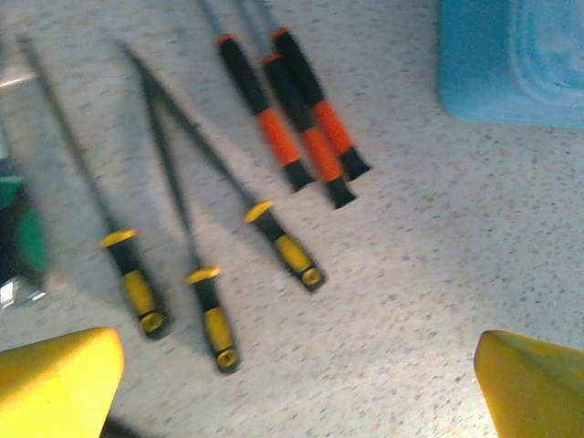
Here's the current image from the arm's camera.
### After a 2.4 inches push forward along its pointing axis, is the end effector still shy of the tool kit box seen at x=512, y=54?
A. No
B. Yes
B. Yes

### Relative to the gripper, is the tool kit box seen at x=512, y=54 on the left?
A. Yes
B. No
B. No

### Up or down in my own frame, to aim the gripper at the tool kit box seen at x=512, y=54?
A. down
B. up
B. up

